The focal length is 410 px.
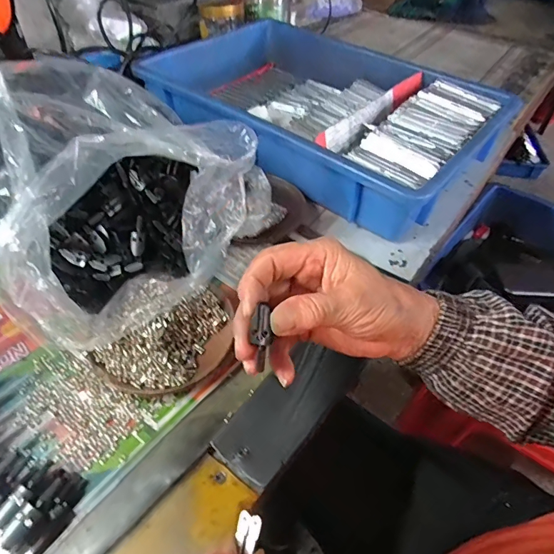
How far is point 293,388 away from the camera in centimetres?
31.4

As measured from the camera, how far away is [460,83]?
1.842 ft

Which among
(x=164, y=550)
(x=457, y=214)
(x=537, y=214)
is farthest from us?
(x=537, y=214)

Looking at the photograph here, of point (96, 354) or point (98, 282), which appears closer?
point (96, 354)

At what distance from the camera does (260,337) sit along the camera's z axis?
0.237 meters

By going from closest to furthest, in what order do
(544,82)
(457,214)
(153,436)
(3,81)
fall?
(153,436) → (3,81) → (457,214) → (544,82)

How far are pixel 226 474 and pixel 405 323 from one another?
15.6cm

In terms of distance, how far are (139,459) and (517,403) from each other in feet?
0.853

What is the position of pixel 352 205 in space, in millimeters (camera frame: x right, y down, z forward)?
(81, -77, 444)

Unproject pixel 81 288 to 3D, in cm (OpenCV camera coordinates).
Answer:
(-16.2, 0.9, 34.3)

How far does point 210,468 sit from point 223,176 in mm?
240

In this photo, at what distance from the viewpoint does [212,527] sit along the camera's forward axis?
26.0 cm

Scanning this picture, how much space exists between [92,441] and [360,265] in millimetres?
222

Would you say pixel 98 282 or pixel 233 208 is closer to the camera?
pixel 98 282

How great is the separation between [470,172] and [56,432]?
0.539 metres

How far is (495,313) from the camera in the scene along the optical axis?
0.280 m

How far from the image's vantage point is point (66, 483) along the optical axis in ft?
0.861

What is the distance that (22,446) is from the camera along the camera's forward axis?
0.939 feet

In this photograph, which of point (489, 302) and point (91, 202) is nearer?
point (489, 302)

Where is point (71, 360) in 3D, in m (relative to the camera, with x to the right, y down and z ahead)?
(-0.164, 0.067, 0.331)

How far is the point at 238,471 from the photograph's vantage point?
0.276 m

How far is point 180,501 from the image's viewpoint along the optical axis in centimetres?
26.8

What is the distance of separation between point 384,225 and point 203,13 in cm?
49.7
